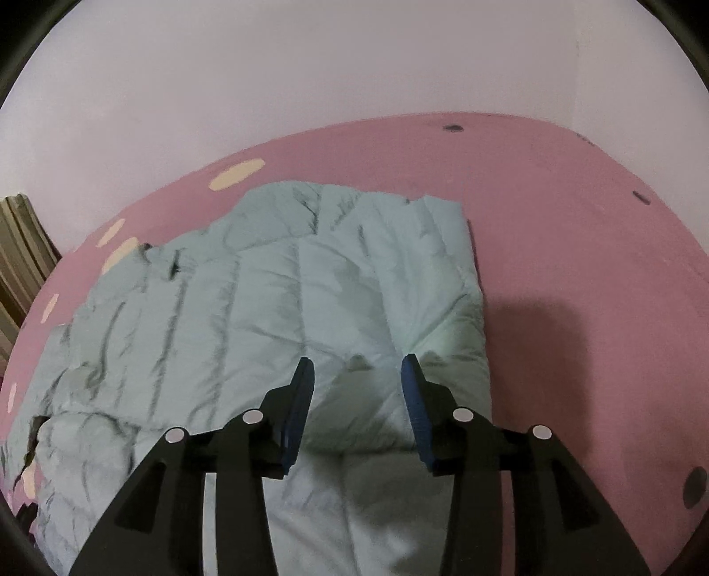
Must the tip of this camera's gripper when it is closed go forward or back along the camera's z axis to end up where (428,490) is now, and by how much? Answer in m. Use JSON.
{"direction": "back", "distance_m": 0.037}

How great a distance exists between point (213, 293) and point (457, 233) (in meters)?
0.185

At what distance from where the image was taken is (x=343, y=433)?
116 mm

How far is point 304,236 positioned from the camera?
0.714 ft

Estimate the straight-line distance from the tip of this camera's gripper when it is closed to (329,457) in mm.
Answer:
44

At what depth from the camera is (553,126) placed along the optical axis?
0.444 metres

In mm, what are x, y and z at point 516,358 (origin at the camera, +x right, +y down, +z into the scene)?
(101, 39, 151)

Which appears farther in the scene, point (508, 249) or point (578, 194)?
point (578, 194)

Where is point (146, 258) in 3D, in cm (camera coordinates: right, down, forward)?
(-28.0, -5.2, 28.4)

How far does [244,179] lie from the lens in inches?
16.19

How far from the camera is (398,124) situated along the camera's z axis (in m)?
0.462

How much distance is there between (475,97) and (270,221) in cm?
56.1

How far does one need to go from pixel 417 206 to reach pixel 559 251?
144 mm

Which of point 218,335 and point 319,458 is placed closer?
point 319,458

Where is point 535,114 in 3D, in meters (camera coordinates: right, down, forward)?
(0.446, -0.460, 0.466)

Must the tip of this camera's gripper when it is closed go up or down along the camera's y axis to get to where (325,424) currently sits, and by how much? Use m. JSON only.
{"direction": "down", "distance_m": 0.024}

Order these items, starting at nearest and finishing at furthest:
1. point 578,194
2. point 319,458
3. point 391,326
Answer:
point 319,458 → point 391,326 → point 578,194

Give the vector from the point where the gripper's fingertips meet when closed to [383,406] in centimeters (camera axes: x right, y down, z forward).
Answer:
(1.1, 1.4, -0.7)

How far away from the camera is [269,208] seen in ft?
0.847

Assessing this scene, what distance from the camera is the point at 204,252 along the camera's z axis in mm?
248

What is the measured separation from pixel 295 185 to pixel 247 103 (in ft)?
1.303

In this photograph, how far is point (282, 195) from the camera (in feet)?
0.864

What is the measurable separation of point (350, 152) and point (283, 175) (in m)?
0.111

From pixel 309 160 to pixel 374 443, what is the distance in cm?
41.6

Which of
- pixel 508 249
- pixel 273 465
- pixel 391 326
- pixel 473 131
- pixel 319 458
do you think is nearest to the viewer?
pixel 273 465

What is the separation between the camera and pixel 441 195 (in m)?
0.280

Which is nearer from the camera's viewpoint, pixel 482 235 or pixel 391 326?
pixel 391 326
